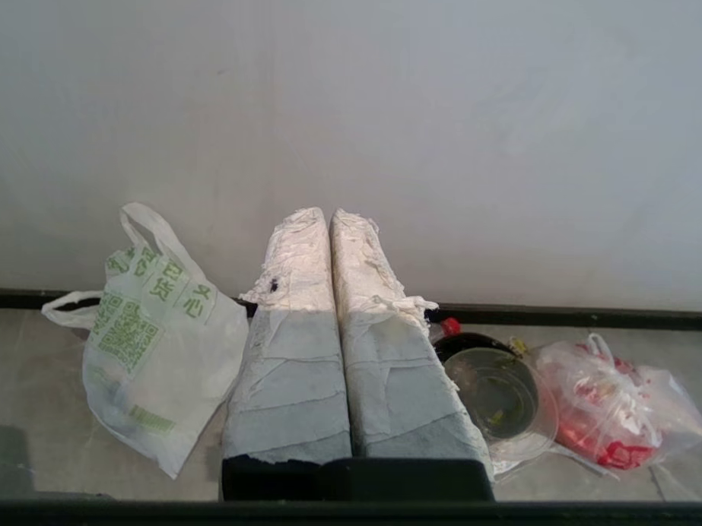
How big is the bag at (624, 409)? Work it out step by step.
Actual size ≈ 17.3 cm
Edge pixels: (606, 344), (641, 465)
Size in the image = √((641 - 606)² + (465 - 344)²) = 126 px
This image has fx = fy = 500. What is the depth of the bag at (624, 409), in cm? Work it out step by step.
Distance = focal length × actual size / size in the image = 500 × 17.3 / 126 = 68.7 cm
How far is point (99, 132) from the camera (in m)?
0.624
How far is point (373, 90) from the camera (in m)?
0.570
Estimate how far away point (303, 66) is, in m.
0.550
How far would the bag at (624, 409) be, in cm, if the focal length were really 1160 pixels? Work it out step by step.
Distance = focal length × actual size / size in the image = 1160 × 17.3 / 126 = 159.3 cm
